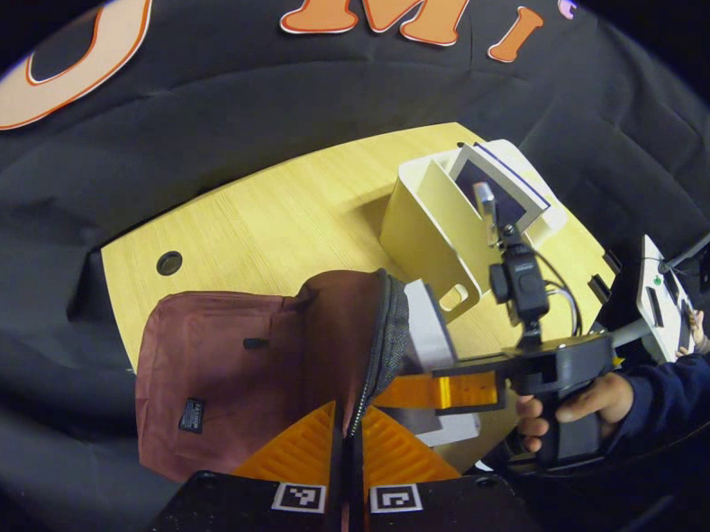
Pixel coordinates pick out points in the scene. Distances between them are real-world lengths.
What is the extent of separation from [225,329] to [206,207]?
355 mm

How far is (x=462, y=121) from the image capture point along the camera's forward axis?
0.887 m

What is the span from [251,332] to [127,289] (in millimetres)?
326

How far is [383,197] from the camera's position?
63.5cm

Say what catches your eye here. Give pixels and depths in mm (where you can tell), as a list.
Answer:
- wooden table (269, 224): 556 mm
- cream bookshelf (441, 224)
- maroon schoolbag (233, 368): 326 mm

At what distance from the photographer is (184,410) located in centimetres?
27.9

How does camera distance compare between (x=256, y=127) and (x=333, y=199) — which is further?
(x=333, y=199)

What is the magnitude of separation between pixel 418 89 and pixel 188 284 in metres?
0.698

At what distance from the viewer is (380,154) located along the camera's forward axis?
2.366 ft

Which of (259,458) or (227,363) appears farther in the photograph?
(227,363)

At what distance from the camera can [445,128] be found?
863 millimetres

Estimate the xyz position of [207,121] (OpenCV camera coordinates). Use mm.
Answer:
(-232, -277, 373)

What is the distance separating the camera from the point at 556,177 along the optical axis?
1.059 metres

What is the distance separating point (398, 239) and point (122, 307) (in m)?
0.543

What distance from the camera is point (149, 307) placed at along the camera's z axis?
0.429 metres

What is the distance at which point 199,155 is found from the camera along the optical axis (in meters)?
0.436

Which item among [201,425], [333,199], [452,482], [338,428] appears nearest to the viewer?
[452,482]

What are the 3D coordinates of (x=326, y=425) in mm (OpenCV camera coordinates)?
(-11, 76, 105)
